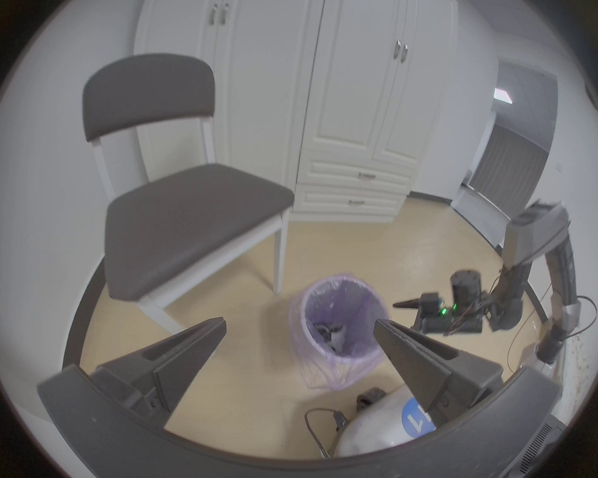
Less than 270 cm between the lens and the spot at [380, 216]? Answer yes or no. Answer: Yes
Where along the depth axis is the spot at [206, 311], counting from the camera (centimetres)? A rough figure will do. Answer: 54 cm
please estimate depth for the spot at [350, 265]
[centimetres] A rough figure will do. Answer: 81 cm
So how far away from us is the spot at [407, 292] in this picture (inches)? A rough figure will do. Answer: 28 in
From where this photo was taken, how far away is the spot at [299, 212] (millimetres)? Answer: 991 mm
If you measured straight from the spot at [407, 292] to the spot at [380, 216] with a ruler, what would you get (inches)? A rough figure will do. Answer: 23 in
